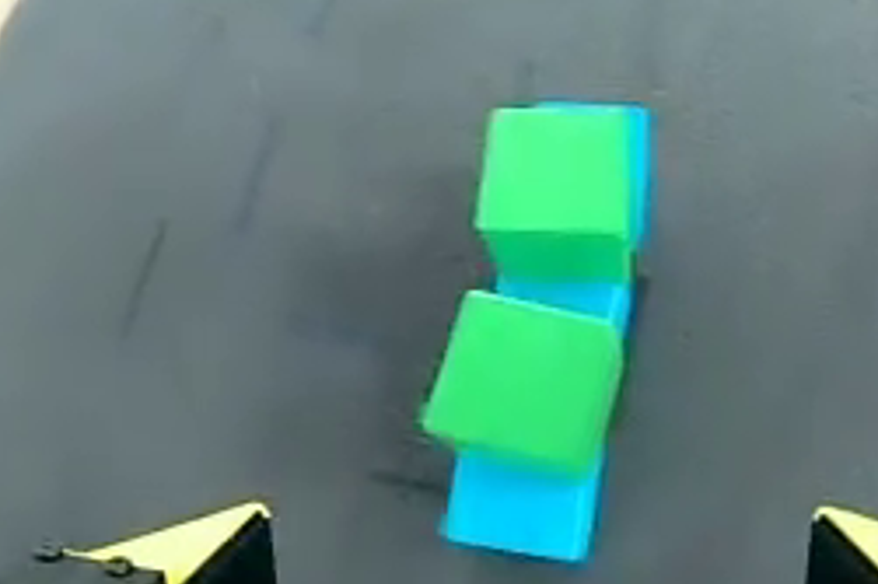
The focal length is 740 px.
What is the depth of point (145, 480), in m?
0.200
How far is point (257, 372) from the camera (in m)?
0.210
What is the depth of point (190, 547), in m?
0.084
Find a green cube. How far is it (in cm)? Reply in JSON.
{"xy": [522, 393], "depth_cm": 13.7}
